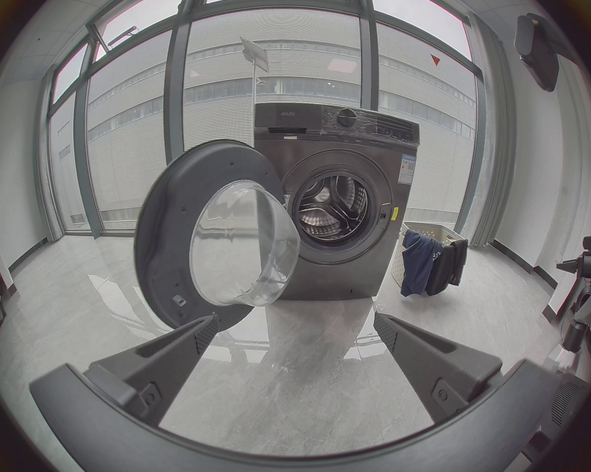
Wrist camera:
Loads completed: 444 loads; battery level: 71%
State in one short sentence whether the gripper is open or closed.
The gripper is open.
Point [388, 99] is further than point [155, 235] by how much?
~0.789 m.
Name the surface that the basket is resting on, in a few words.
A shiny grey floor
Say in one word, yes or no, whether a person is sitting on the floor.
No
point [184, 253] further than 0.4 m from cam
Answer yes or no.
No.
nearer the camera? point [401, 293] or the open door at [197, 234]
The open door at [197, 234].
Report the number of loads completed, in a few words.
444 loads
